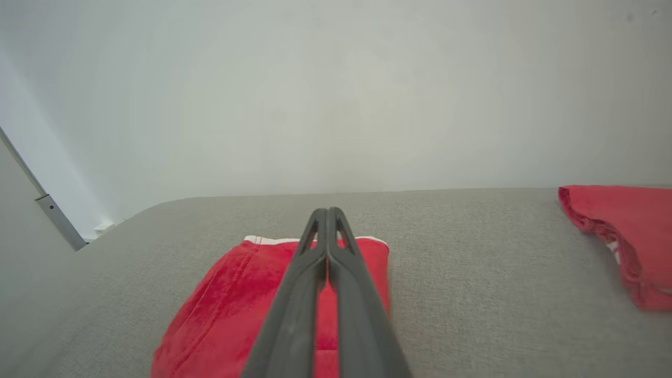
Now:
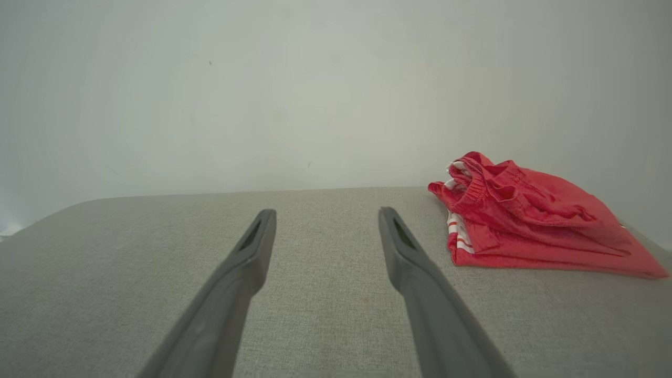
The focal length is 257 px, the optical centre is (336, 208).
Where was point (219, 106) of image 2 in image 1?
[291, 102]
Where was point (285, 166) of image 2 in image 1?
[359, 163]
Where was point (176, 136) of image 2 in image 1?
[249, 136]
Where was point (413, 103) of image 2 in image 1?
[524, 82]
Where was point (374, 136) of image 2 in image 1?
[468, 125]
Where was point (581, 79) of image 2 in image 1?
out of view
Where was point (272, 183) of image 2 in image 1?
[345, 182]
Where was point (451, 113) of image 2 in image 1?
[576, 92]
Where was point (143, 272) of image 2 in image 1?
hidden
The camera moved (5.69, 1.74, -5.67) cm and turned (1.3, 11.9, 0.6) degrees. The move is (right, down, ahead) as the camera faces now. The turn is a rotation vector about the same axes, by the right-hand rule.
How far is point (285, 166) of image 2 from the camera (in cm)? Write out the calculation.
Match in image 1: (359, 163)
Lens distortion: small
Without the rotation = (359, 163) rotated by (-1.3, -11.9, -0.6) degrees = (305, 169)
Parallax in x = 305 - 285 = 20 px
Pixels from centre = 305 - 336 = -31 px
Depth = (focal length * move right - pixels from centre * move ahead) / parallax = (257 * 5.69 - (-31) * (-5.67)) / 20 = (1462.33 - 175.77) / 20 = 1286.56 / 20 = 64.3 cm
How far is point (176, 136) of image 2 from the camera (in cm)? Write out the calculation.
Match in image 1: (249, 136)
Lens distortion: small
Without the rotation = (249, 136) rotated by (-1.3, -11.9, -0.6) degrees = (184, 137)
Parallax in x = 184 - 176 = 8 px, too small to triangulate
Estimated depth: about 63.9 cm
